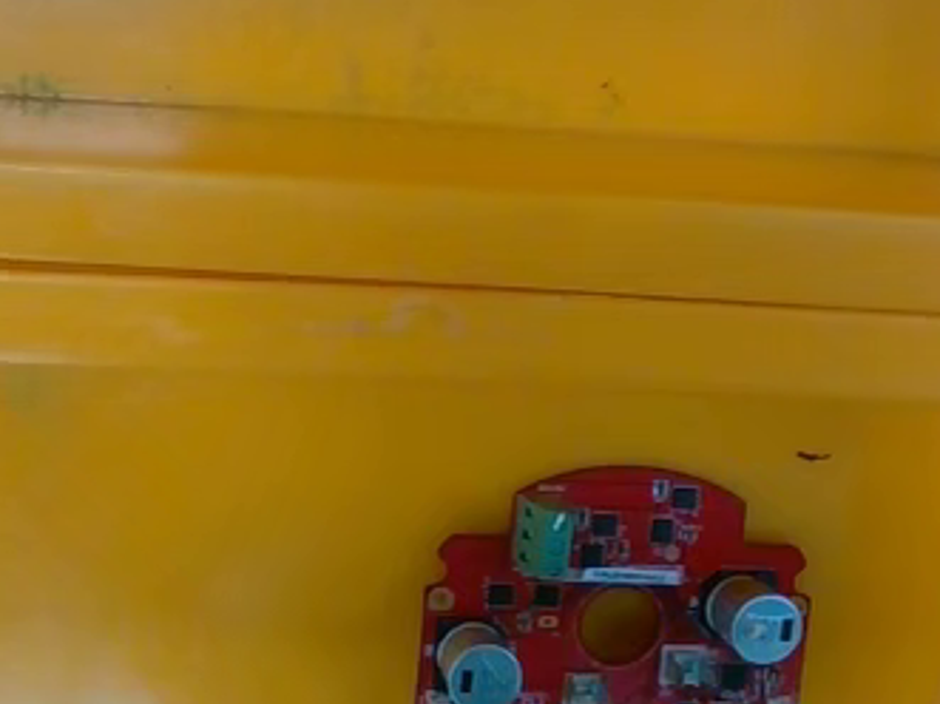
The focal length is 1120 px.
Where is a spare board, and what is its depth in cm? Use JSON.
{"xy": [617, 648], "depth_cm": 26.1}
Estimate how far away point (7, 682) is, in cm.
26.2
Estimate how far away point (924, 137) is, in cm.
23.3
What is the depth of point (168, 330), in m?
0.172
